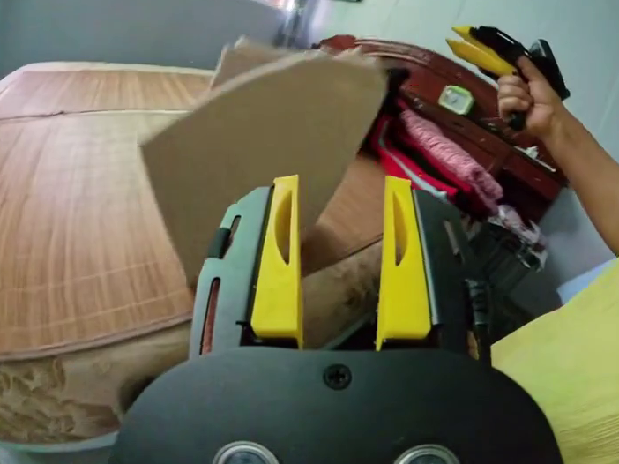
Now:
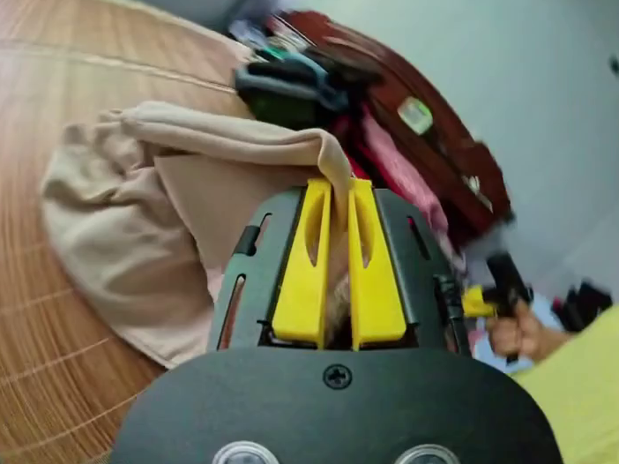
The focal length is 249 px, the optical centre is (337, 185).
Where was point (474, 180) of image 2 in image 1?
[532, 149]
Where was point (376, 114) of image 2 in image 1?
[414, 107]
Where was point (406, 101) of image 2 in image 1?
[445, 88]
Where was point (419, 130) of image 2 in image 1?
[462, 112]
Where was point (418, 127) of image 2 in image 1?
[460, 109]
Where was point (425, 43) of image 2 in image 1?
[446, 29]
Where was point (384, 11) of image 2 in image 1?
[400, 14]
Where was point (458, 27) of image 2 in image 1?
[471, 2]
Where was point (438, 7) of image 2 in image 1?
out of view
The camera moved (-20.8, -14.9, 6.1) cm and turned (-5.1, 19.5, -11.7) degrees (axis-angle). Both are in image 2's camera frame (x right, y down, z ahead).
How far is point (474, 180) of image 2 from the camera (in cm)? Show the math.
Match in image 1: (532, 149)
Lens distortion: too large to triangulate
Depth ≈ 184.5 cm
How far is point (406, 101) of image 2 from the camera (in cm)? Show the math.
Match in image 1: (445, 88)
Lens distortion: too large to triangulate
Depth ≈ 206.3 cm
